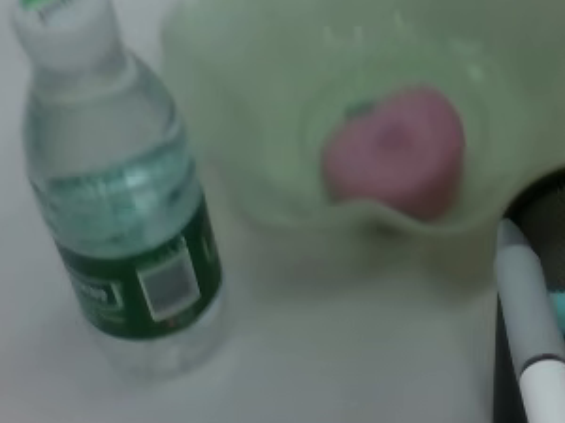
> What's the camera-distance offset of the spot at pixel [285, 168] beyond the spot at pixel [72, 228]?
Behind the spot at pixel [72, 228], at a greater camera distance, sits the spot at pixel [285, 168], by 13.0cm.
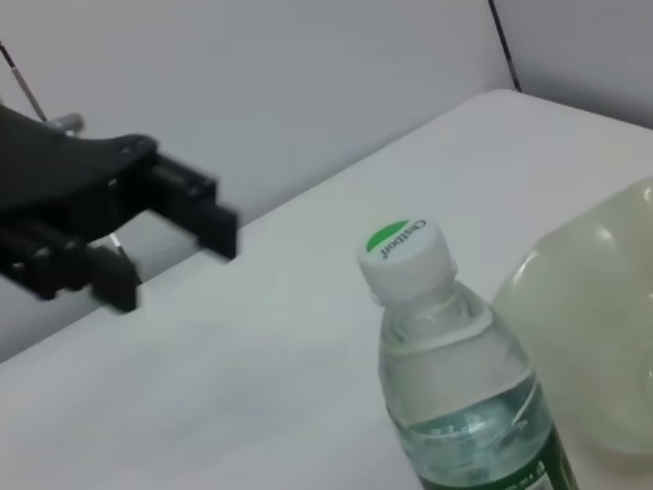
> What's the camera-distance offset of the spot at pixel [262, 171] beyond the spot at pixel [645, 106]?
Behind the spot at pixel [645, 106], at a greater camera distance, sits the spot at pixel [262, 171], by 12.9cm.
